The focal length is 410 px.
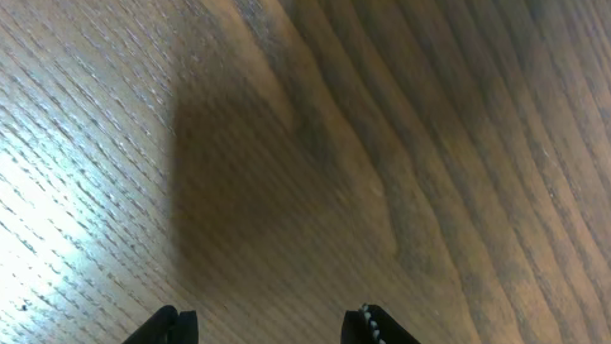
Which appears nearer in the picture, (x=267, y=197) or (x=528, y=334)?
(x=267, y=197)

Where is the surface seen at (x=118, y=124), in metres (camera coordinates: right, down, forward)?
(-0.053, -0.013, 0.113)

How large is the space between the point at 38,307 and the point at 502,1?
177 mm

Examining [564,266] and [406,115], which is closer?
[406,115]

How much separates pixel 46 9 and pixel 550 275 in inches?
8.04

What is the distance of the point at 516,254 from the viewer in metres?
0.169

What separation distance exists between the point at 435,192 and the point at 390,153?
2.4cm

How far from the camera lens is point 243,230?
0.132m

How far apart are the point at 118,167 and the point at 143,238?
23mm

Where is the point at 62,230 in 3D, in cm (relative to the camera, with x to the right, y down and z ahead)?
(-7.1, 1.7, 11.4)

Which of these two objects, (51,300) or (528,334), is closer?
(51,300)

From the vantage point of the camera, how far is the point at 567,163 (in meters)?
0.166

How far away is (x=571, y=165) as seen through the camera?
16.7cm

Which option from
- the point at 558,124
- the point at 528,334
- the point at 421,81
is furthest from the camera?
the point at 528,334

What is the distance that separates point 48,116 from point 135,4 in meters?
0.039

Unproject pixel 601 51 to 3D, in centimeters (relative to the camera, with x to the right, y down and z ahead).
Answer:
(10.7, -4.4, 15.8)

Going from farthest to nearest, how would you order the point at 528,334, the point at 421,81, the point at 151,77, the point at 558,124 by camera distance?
the point at 528,334 → the point at 558,124 → the point at 421,81 → the point at 151,77

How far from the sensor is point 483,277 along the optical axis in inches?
6.57

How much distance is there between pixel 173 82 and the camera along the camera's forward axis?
4.52 inches

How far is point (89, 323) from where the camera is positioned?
0.123 meters

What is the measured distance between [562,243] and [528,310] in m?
0.031

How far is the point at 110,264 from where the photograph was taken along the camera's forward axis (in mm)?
121

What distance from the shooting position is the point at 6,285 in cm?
11.3
